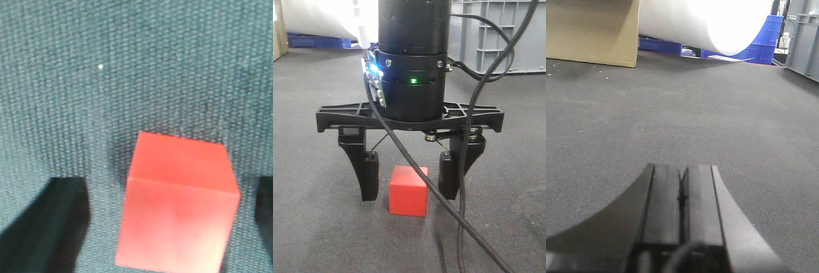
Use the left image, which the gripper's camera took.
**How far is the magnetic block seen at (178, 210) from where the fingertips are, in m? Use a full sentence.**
The separation between the fingertips and the magnetic block seen at (178, 210) measures 0.022 m.

